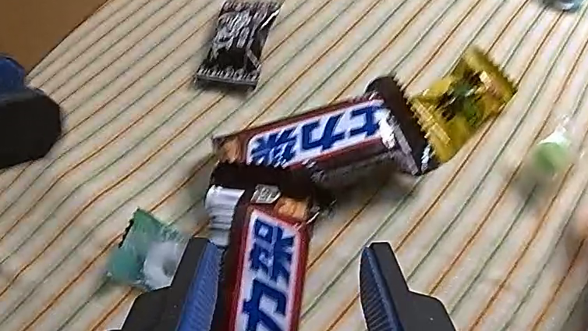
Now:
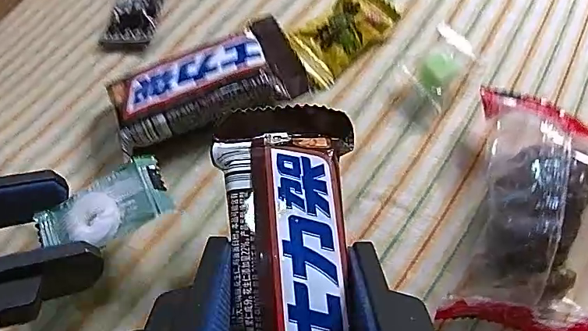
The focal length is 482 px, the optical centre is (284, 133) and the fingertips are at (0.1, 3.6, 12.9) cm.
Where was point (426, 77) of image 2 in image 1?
[543, 162]
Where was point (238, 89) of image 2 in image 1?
[366, 163]
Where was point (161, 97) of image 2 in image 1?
[282, 162]
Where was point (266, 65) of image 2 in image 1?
[394, 137]
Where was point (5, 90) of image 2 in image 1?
[83, 117]
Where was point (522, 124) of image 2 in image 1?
out of view
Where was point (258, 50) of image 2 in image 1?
[386, 118]
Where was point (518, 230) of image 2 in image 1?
out of view
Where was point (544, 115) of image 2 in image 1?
out of view
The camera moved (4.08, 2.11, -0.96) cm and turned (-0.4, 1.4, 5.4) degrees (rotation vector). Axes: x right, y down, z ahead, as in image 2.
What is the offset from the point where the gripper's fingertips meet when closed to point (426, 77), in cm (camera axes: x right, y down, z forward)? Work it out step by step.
In image 1: (543, 162)
Lens distortion: too large to triangulate
Depth: about 17.3 cm
Right of the camera: about 5.3 cm
Down from the camera: about -2.1 cm
Offset = (right, down, depth) - fingertips = (5.3, -2.1, 17.3) - (0.1, 3.6, 12.9) = (5.2, -5.7, 4.4) cm
Would the fingertips close on that exact spot? no
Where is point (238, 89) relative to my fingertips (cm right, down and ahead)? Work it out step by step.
In image 1: (366, 163)
Lens distortion: small
With the camera's turn undone = (366, 163) rotated by (0.4, -1.4, -5.4) degrees = (356, 152)
Disparity in x = 356 - 238 = 118 px
Pixels from centre = 356 - 284 = 72 px
Depth = (focal length * move right - pixels from centre * move ahead) / disparity = (482 * 4.08 - 72 * (-0.96)) / 118 = (1966.56 - (-69.12)) / 118 = 2035.68 / 118 = 17.3 cm
Right of the camera = (x - centre x) * depth / focal length = (238 - 284) * 17.3 / 482 = -1.7 cm
Down from the camera = (y - centre y) * depth / focal length = (89 - 133) * 17.3 / 482 = -1.6 cm
Offset = (right, down, depth) - fingertips = (-1.7, -1.6, 17.3) - (0.1, 3.6, 12.9) = (-1.8, -5.2, 4.4) cm
Would the fingertips close on that exact spot? no
